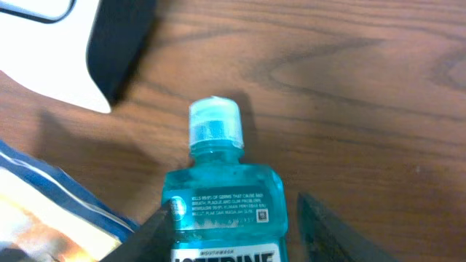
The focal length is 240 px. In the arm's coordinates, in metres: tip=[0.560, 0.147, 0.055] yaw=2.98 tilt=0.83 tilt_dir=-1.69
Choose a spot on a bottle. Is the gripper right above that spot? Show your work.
Bottle: at (226, 193)
Going straight down, the gripper lands at: (230, 216)
Gap right in the picture ≈ -0.001 m
Gap up in the picture ≈ 0.008 m
Picture right, in the arm's axes = (cos(yaw), sin(yaw)) = (cos(2.98), sin(2.98)) = (-0.987, 0.161)
Picture up, in the arm's axes = (-sin(yaw), cos(yaw)) = (-0.161, -0.987)
Move = gap right * picture right + gap up * picture up = -0.001 * (-0.987, 0.161) + 0.008 * (-0.161, -0.987) = (0.000, -0.008) m
Goal = tip + move = (0.560, 0.147) + (0.000, -0.008) = (0.560, 0.139) m
Length of the move = sqrt(0.000^2 + (-0.008)^2) = 0.008 m
Lined up (within 0.02 m)? 0.008 < 0.02, so yes
